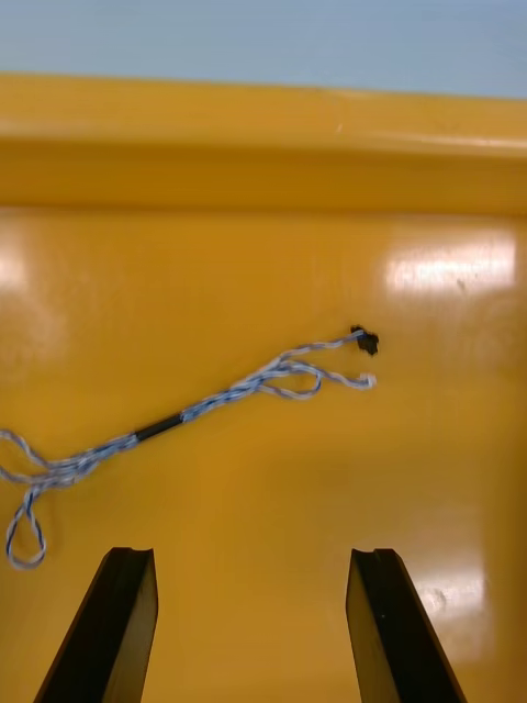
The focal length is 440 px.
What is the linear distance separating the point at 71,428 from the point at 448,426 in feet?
0.54

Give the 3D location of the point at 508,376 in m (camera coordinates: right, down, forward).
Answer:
(0.116, 0.011, 0.197)

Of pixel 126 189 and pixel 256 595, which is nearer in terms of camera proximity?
pixel 126 189

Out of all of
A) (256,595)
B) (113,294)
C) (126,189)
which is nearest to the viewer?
(126,189)

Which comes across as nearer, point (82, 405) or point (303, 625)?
point (82, 405)

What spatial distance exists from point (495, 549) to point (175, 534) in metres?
0.15

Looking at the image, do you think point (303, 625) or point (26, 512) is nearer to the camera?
point (26, 512)

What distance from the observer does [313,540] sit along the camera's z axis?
0.20m

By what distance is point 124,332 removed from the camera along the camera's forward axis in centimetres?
17.3

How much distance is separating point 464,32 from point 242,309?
14.8 cm

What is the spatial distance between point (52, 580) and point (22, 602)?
0.01 meters

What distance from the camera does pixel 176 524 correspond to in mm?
188

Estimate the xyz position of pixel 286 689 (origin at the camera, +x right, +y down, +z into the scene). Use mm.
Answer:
(15, 163, 206)

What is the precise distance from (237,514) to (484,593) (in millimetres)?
132

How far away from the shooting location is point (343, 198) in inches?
6.34

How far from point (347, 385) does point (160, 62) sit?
0.15 meters

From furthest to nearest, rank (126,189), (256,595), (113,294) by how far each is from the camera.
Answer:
(256,595)
(113,294)
(126,189)

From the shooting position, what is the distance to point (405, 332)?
0.19 m

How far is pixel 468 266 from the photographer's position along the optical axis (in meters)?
0.19

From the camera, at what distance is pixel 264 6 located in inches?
6.57

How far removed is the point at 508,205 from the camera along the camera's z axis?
17.4 cm

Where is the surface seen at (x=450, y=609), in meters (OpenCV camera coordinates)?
(0.097, 0.127, 0.211)

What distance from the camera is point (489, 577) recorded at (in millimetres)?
211
